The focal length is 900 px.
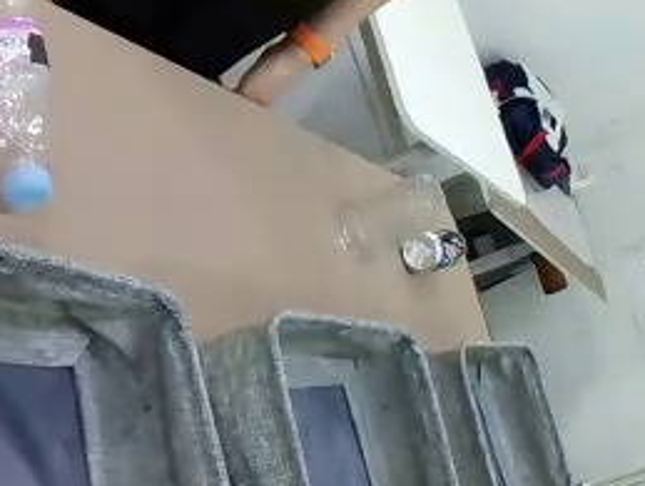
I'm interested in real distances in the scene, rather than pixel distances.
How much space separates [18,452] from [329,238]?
0.530 metres

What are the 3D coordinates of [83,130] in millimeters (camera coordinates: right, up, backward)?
(-184, 87, -676)

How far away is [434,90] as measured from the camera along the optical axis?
1.580 metres

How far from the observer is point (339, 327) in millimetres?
737

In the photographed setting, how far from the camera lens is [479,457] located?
2.940 ft

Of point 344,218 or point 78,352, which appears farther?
point 344,218

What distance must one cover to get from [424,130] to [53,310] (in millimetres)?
1008

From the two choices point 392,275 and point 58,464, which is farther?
point 392,275

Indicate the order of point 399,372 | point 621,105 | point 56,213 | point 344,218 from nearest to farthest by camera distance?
point 56,213
point 399,372
point 344,218
point 621,105

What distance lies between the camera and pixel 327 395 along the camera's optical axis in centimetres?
82.5

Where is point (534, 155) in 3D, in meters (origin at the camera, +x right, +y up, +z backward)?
(0.648, 0.273, -2.718)

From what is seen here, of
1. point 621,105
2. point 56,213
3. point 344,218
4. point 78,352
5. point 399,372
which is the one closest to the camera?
point 78,352

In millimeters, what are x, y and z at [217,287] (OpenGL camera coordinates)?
(-88, -37, -755)

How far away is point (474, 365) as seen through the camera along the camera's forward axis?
115.9cm

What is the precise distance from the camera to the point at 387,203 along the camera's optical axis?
1.149 m

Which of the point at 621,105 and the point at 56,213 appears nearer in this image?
the point at 56,213

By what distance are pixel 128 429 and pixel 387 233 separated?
60.6 cm

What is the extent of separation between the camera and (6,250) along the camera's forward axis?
17.53 inches

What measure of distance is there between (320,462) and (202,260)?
0.203m

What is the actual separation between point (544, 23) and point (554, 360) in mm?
1533

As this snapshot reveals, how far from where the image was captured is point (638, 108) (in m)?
3.758

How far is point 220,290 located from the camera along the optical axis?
2.484ft

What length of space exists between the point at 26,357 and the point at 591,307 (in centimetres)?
353.2
